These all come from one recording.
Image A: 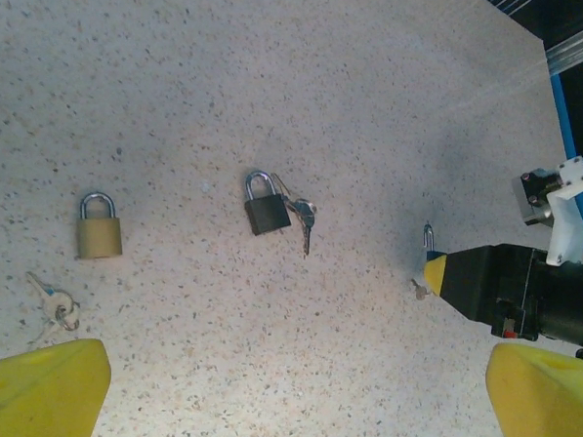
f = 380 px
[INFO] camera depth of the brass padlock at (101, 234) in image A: 234 millimeters
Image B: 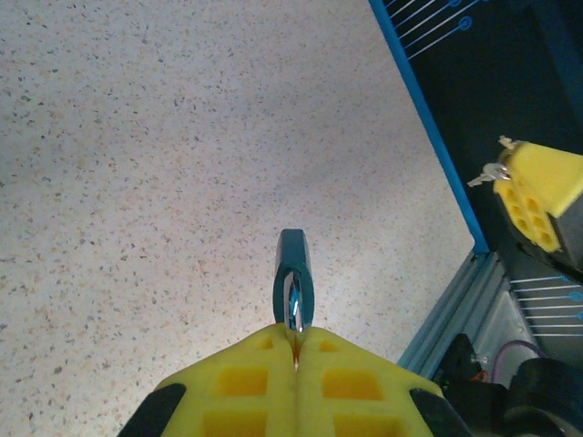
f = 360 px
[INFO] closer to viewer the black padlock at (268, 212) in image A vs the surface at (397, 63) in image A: The black padlock at (268, 212) in image A
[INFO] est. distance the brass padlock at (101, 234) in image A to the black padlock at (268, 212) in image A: 121 millimeters
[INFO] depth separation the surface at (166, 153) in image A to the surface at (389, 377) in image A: 62 millimeters
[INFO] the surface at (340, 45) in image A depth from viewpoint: 411 millimeters
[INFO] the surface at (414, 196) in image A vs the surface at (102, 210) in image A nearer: The surface at (102, 210) in image A
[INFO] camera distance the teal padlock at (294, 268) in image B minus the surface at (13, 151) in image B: -112 millimeters
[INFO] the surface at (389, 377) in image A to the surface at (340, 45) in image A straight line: 340 millimeters
